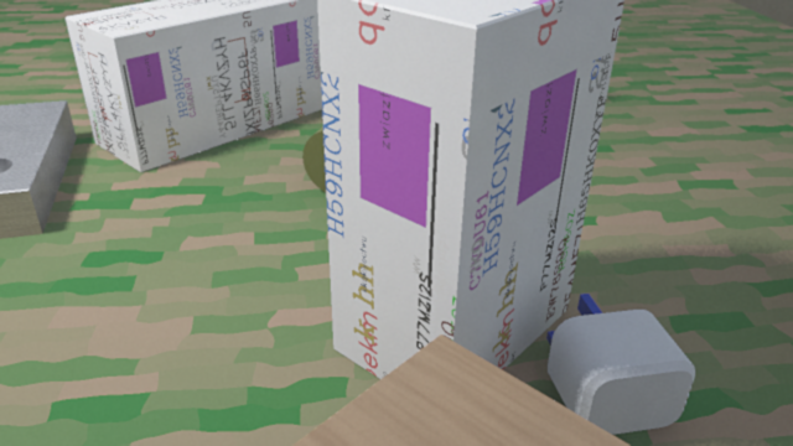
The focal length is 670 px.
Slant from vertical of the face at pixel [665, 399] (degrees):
0
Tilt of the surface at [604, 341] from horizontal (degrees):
0
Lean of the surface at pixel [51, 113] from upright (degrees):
90
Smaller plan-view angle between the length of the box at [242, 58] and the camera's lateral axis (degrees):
47
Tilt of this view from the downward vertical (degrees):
59
